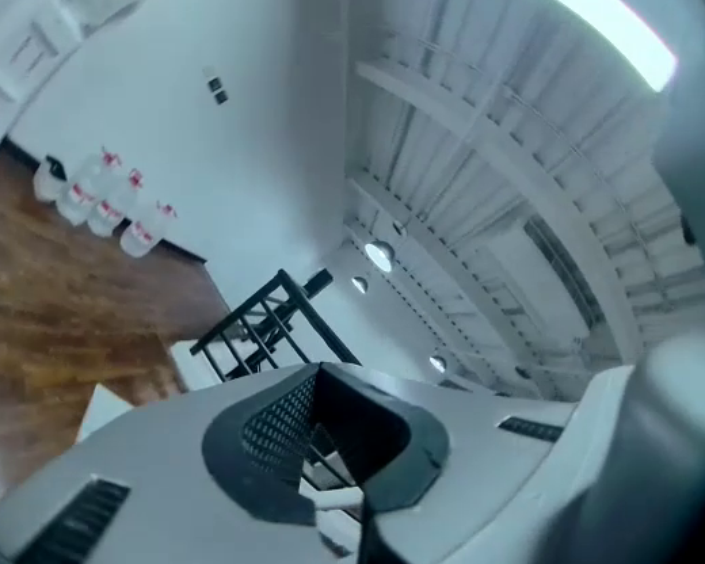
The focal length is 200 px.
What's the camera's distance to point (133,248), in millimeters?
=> 1063 millimeters
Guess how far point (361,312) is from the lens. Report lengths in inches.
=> 210 inches
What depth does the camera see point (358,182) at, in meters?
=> 3.10 meters
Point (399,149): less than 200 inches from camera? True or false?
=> True
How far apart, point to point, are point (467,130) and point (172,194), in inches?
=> 98 inches
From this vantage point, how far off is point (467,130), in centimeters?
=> 117 centimeters
